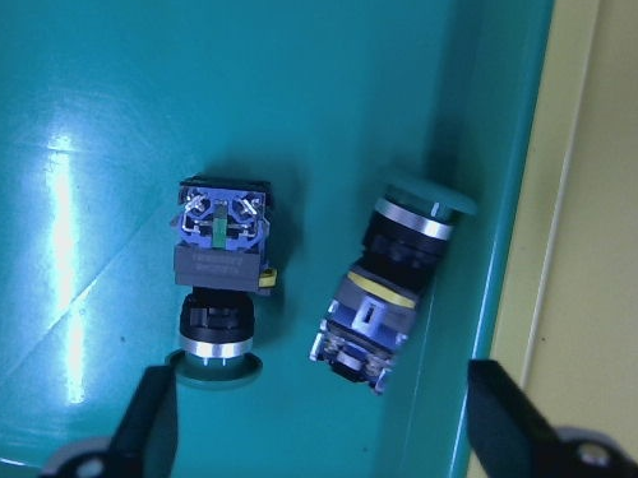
Question: how far is the hand from the green tray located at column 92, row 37 at the finger tips
Answer: Around 0.163 m.

